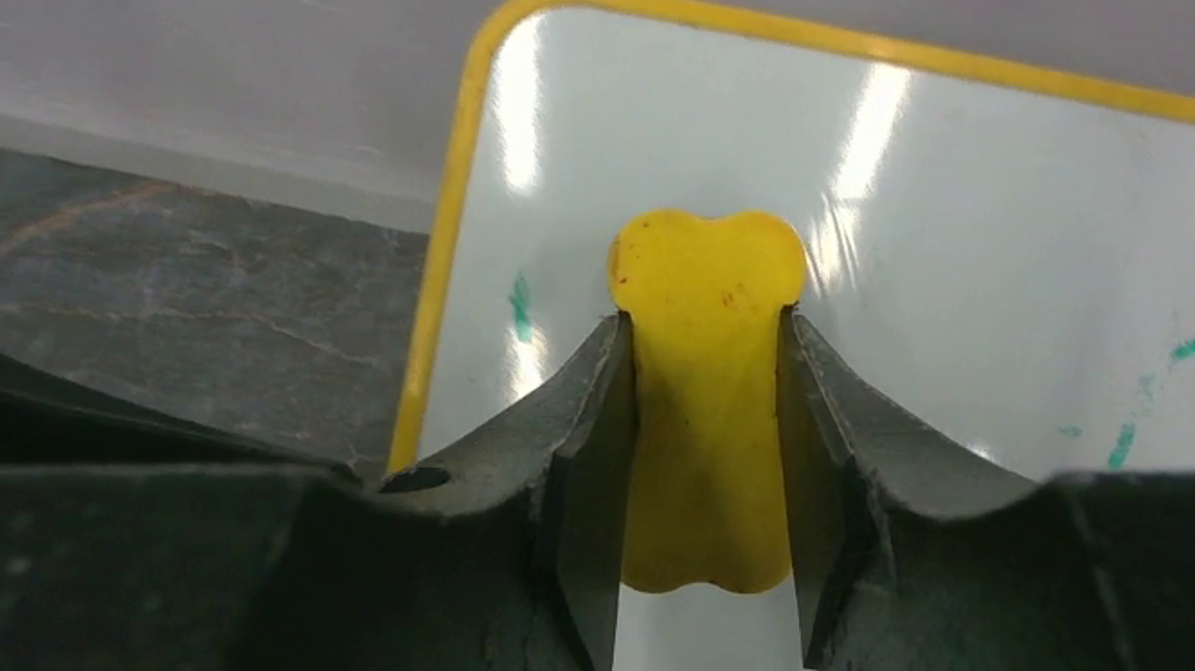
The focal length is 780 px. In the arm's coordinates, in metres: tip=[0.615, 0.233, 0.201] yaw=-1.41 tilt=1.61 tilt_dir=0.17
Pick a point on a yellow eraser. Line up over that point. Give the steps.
Yellow eraser: pixel (706, 276)
Where the gripper would land: (707, 331)
Offset right in the image ≈ -0.001 m
Offset up in the image ≈ 0.005 m
Image right, in the arm's axes = (cos(yaw), sin(yaw)) = (cos(-1.41), sin(-1.41)) = (0.160, -0.987)
Image up, in the arm's axes = (-sin(yaw), cos(yaw)) = (0.987, 0.160)
Move = offset right × image right + offset up × image up = -0.001 × (0.160, -0.987) + 0.005 × (0.987, 0.160) = (0.005, 0.002) m
New position = tip + move = (0.615, 0.233) + (0.005, 0.002) = (0.620, 0.235) m
Length of the move = √(0.005² + 0.002²) = 0.005 m
Lined up to begin with (within 0.02 m)? 0.005 < 0.02, so yes
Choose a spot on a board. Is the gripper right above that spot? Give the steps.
Board: pixel (1147, 277)
Where the gripper would land: (707, 331)
Offset right in the image ≈ 0.105 m
Offset up in the image ≈ 0.029 m
Image right, in the arm's axes = (cos(yaw), sin(yaw)) = (cos(-1.41), sin(-1.41)) = (0.160, -0.987)
Image up, in the arm's axes = (-sin(yaw), cos(yaw)) = (0.987, 0.160)
Move = offset right × image right + offset up × image up = 0.105 × (0.160, -0.987) + 0.029 × (0.987, 0.160) = (0.045, -0.099) m
New position = tip + move = (0.615, 0.233) + (0.045, -0.099) = (0.660, 0.134) m
Length of the move = √(0.045² + (-0.099)²) = 0.109 m
Lined up (within 0.02 m)? 0.109 ≥ 0.02, so no
